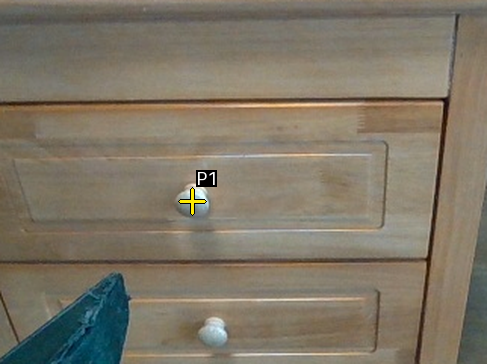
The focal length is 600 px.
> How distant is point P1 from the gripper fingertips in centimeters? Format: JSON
{"estimate_cm": 35.8}
